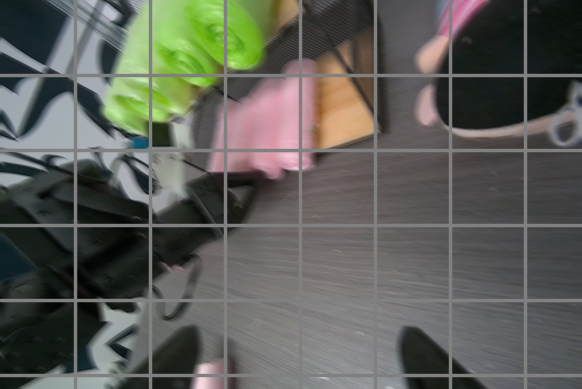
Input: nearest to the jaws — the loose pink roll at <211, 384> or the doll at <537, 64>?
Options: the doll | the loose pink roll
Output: the doll
